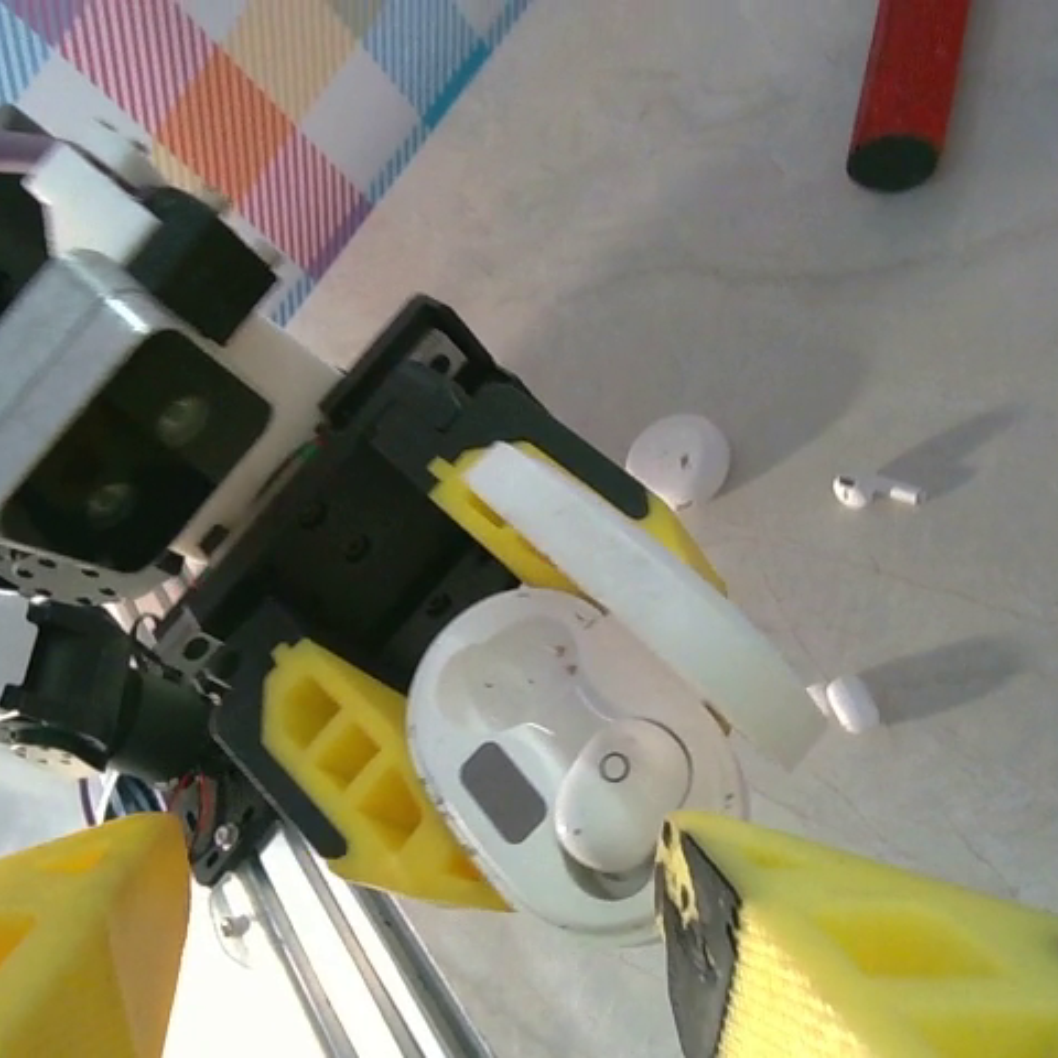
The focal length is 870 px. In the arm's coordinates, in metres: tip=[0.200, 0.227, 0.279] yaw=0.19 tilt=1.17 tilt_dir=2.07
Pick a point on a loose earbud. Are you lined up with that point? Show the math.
Loose earbud: pixel (878, 492)
Where the gripper would land, going straight down: (586, 916)
Gap right in the picture ≈ 0.043 m
Gap up in the picture ≈ 0.192 m
Picture right, in the arm's axes = (cos(yaw), sin(yaw)) = (cos(0.19), sin(0.19)) = (0.982, 0.189)
Picture up, in the arm's axes = (-sin(yaw), cos(yaw)) = (-0.189, 0.982)
Move = gap right × picture right + gap up × picture up = 0.043 × (0.982, 0.189) + 0.192 × (-0.189, 0.982) = (0.006, 0.197) m
Goal = tip + move = (0.200, 0.227) + (0.006, 0.197) = (0.206, 0.424) m
Distance to move = √(0.006² + 0.197²) = 0.197 m
Lined up (within 0.02 m)? 0.197 ≥ 0.02, so no
